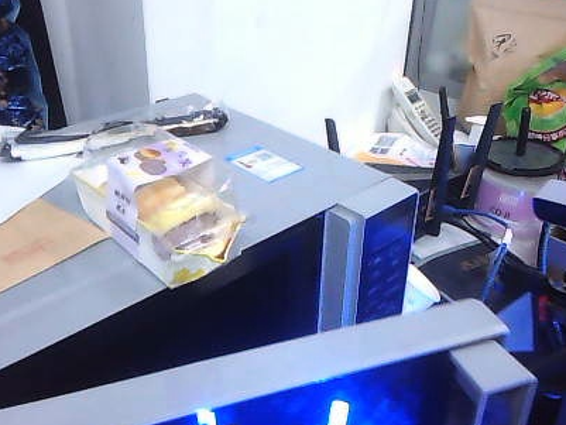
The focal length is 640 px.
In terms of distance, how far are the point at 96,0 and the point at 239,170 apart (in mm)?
417

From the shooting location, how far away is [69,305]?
1.307 ft

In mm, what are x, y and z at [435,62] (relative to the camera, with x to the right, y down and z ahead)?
(333, -327, 1385)

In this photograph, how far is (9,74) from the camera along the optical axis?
73.7 cm

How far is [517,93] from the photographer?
1085mm

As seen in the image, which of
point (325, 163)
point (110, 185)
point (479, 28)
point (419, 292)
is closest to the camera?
point (110, 185)

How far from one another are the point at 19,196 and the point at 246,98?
1.671 feet

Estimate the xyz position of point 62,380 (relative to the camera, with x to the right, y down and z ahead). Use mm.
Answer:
(-129, 98, 381)

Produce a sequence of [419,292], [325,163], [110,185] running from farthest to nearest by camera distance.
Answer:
[419,292] > [325,163] > [110,185]

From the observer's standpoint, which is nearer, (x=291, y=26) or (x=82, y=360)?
(x=82, y=360)

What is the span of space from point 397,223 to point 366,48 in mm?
665

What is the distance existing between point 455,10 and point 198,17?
0.687 meters

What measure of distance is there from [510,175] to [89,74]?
0.651 m

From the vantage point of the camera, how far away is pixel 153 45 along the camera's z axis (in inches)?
31.65

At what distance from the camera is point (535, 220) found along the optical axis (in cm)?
94.2

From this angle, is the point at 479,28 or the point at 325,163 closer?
the point at 325,163

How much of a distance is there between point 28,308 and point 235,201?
17.9 centimetres

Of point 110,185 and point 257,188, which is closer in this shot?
point 110,185

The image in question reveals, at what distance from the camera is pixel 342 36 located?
107.3cm

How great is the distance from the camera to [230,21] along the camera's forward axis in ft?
2.890

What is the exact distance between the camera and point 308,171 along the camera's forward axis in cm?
57.3

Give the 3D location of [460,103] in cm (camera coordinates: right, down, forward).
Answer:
(34.6, -21.2, 123.9)

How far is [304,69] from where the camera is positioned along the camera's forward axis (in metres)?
1.037
